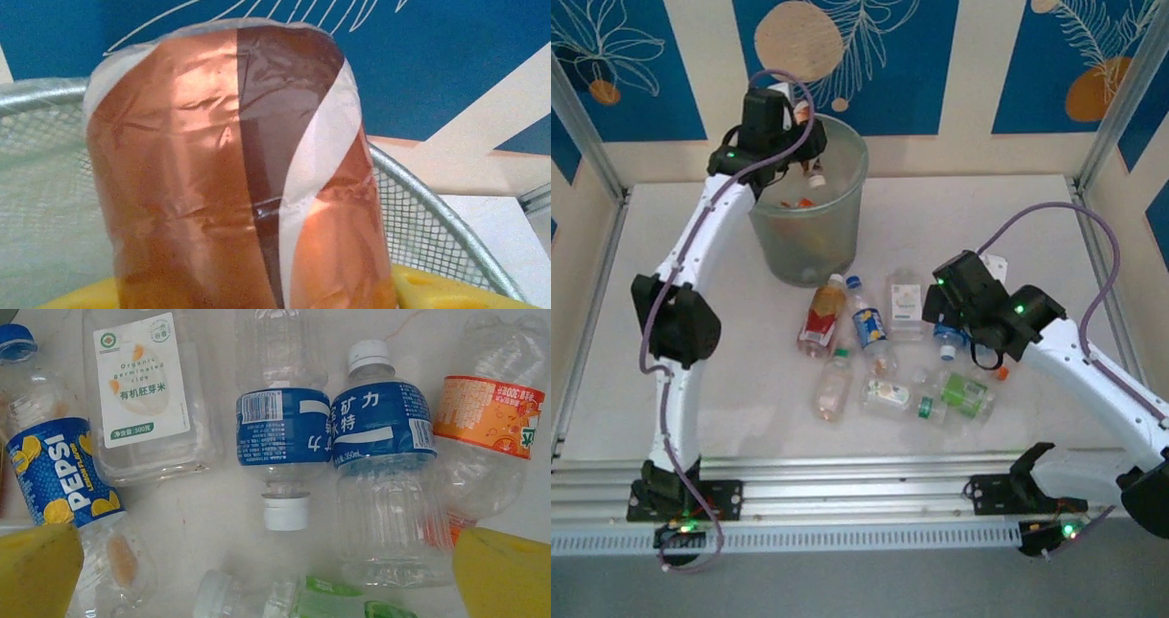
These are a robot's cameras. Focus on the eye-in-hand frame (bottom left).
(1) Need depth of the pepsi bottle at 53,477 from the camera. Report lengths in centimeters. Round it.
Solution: 25 centimeters
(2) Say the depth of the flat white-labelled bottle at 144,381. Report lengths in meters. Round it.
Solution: 0.26 meters
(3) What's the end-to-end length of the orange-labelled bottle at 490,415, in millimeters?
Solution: 138 millimeters
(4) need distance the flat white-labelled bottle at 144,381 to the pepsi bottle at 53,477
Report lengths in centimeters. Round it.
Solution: 9 centimeters
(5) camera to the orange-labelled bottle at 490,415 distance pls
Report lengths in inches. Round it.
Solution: 9 inches
